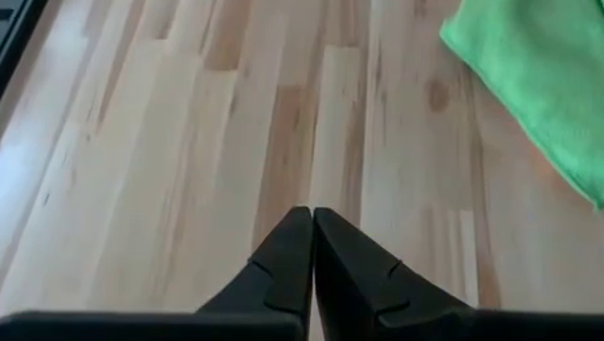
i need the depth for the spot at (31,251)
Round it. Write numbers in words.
fifteen inches
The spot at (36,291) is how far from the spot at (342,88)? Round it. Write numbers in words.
thirteen inches
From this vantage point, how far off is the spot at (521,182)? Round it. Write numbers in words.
fourteen inches
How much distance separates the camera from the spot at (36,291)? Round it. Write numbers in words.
fourteen inches
